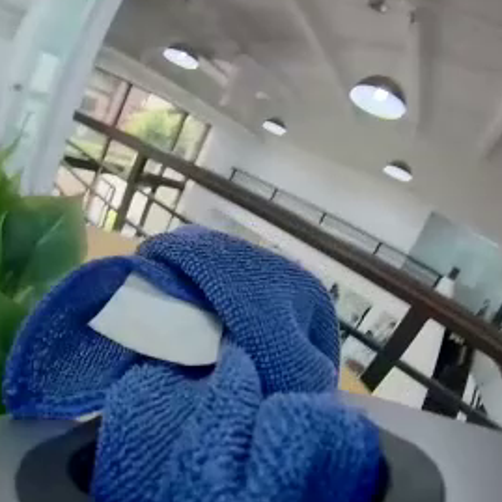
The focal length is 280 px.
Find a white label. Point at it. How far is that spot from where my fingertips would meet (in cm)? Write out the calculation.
Where the fingertips would meet: pixel (214, 377), depth ≈ 10.7 cm
White label: pixel (157, 316), depth ≈ 7.3 cm
Forward = object depth − fingertip depth = 7.3 − 10.7 = -3.4 cm
Right of the fingertips ≈ -1.3 cm
Down from the fingertips ≈ -3.4 cm
Straight-line distance = √(forward² + right² + down²) = √((-3.4)² + (-1.3)² + (-3.4)²) = 5.0 cm
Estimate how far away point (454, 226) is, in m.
4.750
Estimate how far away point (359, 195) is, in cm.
551.3
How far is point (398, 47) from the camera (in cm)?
298.7
